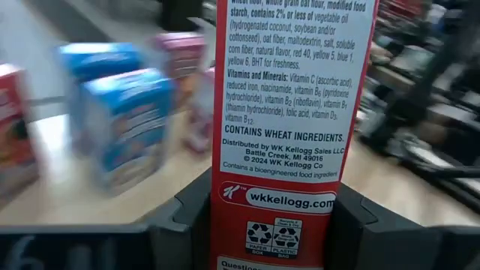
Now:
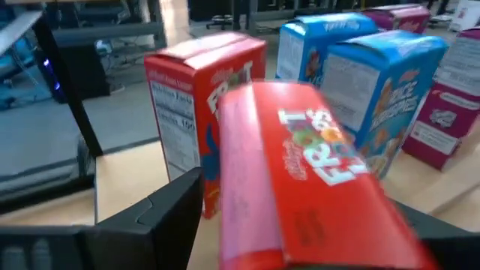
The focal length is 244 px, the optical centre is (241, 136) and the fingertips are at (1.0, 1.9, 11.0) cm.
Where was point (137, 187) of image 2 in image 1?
out of view
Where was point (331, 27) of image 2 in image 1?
[91, 59]
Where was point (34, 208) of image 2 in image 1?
out of view
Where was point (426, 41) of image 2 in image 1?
[158, 84]
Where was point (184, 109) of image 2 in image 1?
out of view
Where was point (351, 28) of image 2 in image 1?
[113, 60]
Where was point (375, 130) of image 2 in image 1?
[125, 143]
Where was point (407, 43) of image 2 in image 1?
[140, 86]
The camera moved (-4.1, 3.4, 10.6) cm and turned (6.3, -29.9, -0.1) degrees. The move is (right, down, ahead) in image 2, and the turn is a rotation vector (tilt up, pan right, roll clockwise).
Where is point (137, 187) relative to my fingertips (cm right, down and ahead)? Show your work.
In image 1: out of view, so can't triangulate
Estimated depth ≈ 21.8 cm
Right of the camera = (x - centre x) * depth / focal length = (137 - 241) * 21.8 / 244 = -9.3 cm
Down from the camera = (y - centre y) * depth / focal length = (187 - 136) * 21.8 / 244 = 4.6 cm
From the fingertips = (right, down, depth) - fingertips = (-9.3, 4.6, 21.8) - (1.0, 1.9, 11.0) = (-10.3, 2.7, 10.8) cm
Between the fingers? no
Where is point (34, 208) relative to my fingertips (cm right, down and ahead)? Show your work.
In image 1: out of view, so can't triangulate
Estimated depth ≈ 24.8 cm
Right of the camera ≈ -21.4 cm
Down from the camera ≈ 7.4 cm
From the fingertips = (right, down, depth) - fingertips = (-21.4, 7.4, 24.8) - (1.0, 1.9, 11.0) = (-22.4, 5.5, 13.8) cm
Between the fingers? no
